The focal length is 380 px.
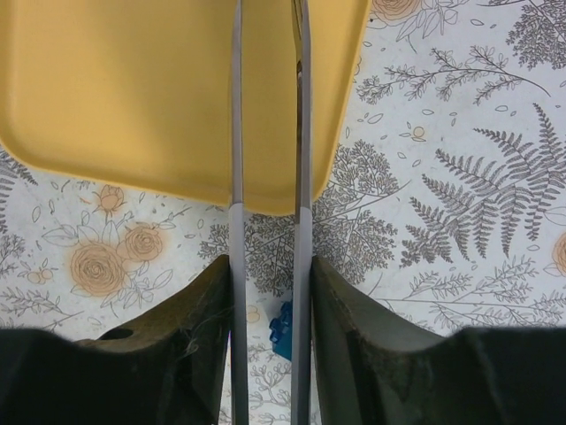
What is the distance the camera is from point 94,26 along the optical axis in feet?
0.77

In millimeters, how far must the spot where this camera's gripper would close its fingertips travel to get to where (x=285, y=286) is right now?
146

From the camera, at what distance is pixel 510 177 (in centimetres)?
27.9

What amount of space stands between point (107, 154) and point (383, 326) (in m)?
0.23

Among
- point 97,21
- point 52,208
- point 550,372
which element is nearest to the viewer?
point 550,372

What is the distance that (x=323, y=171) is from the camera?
0.851ft

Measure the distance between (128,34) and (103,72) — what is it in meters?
0.03

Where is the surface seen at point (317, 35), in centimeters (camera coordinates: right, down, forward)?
(2.2, -11.2, 24.4)

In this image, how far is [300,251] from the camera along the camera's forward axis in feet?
0.44

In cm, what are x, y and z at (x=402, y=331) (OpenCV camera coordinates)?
(2.4, 2.3, 7.5)

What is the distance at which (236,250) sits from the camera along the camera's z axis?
0.460 feet

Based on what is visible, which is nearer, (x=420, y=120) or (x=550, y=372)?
(x=550, y=372)

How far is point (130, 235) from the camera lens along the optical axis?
10.76 inches

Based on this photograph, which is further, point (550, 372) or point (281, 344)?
point (281, 344)

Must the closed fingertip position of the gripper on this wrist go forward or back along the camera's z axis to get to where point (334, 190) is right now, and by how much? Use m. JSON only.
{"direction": "forward", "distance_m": 0.125}

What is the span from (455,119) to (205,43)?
176 mm

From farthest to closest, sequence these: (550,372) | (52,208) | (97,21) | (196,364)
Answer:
(52,208) → (97,21) → (196,364) → (550,372)

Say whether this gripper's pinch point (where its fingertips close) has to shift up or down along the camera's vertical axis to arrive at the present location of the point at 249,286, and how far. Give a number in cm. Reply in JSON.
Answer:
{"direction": "down", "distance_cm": 3.6}

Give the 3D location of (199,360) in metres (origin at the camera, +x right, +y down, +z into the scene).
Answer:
(-0.018, 0.032, 0.082)

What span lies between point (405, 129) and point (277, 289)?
0.15 metres

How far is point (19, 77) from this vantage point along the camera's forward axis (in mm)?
238

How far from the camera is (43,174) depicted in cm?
25.9

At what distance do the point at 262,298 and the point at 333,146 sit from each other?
126 millimetres

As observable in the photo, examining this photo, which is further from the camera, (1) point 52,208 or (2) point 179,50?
(1) point 52,208

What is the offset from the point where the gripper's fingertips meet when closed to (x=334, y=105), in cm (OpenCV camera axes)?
(3.9, -9.0, 10.5)

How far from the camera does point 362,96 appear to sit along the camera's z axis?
10.20 inches

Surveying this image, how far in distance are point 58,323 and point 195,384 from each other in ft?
0.87
